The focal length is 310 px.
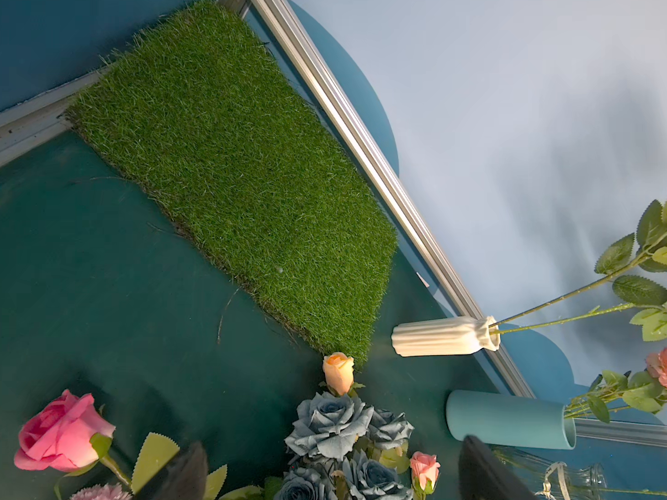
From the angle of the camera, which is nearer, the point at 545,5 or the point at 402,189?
the point at 545,5

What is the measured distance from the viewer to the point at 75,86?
1.065 feet

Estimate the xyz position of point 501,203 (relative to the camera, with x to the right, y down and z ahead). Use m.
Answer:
(0.287, -0.071, 0.529)

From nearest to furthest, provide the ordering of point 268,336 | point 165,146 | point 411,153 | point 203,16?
point 165,146, point 268,336, point 203,16, point 411,153

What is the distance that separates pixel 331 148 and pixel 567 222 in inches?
15.91

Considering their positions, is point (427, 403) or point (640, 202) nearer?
point (640, 202)

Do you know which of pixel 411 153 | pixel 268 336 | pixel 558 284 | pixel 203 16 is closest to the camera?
pixel 268 336

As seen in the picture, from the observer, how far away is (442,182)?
1.802 ft

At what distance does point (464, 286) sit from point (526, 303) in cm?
13.9

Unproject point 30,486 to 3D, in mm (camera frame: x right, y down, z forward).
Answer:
(-242, 176, 233)

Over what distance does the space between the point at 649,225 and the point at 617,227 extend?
17.1cm

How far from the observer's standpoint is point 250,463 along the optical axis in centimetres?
34.8

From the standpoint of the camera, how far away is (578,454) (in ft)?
2.556

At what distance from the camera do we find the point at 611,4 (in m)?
0.343

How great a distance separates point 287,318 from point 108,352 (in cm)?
19.9

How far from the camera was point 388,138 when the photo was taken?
21.23 inches

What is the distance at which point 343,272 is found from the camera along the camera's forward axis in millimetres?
504

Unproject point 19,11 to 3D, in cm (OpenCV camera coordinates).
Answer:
(-24.4, -17.3, 24.9)

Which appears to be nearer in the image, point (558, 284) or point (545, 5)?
point (545, 5)

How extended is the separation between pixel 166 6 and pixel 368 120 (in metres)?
0.307

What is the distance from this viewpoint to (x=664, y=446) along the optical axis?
680 millimetres

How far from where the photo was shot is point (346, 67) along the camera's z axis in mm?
494

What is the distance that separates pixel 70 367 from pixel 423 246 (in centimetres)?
53.3
